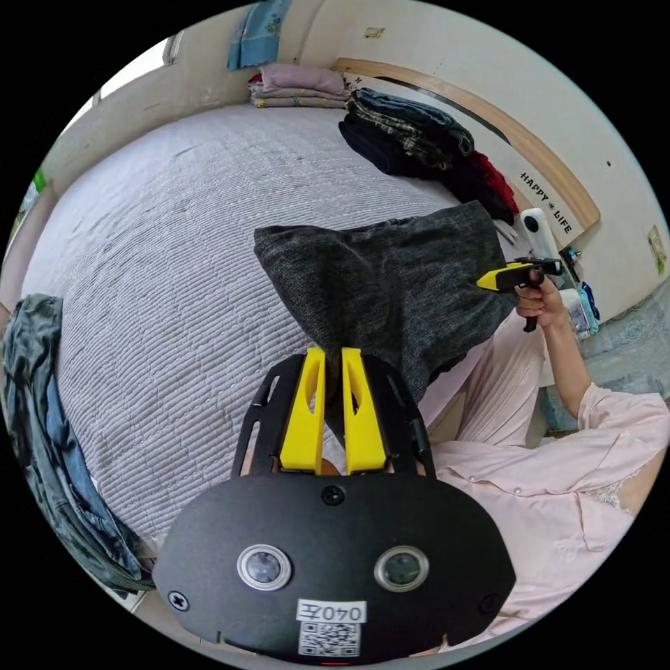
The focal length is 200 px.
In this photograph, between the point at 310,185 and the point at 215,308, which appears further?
the point at 310,185

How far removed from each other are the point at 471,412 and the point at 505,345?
0.708 feet

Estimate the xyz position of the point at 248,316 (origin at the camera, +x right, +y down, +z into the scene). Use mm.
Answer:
(-143, -40, 293)

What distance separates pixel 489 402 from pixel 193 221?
0.874 metres

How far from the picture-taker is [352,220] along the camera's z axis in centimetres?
42.9

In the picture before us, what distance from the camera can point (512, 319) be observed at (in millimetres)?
425

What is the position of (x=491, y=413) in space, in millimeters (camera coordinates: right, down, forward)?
(411, 192, 413)

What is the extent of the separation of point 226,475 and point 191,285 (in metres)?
0.315

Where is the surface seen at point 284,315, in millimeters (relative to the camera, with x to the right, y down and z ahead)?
(-86, -42, 309)

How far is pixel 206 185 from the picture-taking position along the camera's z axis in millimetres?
375

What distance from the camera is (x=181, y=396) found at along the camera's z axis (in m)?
0.229

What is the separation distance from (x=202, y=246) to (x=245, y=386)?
30.1 centimetres

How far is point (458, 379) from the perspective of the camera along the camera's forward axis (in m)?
0.383

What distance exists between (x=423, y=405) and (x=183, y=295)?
477mm

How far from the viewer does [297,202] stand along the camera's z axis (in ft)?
1.363

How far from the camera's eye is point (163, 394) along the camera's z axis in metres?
0.221

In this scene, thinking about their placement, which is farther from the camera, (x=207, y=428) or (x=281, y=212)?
(x=281, y=212)

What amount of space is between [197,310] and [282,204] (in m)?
0.325

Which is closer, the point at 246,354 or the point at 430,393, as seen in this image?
the point at 246,354

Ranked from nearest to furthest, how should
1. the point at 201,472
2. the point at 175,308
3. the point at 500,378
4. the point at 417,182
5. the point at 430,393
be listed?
the point at 201,472 → the point at 175,308 → the point at 430,393 → the point at 500,378 → the point at 417,182

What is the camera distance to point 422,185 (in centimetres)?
62.7

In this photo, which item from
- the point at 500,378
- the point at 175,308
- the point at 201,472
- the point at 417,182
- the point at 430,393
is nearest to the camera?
the point at 201,472

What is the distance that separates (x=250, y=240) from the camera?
0.347 m
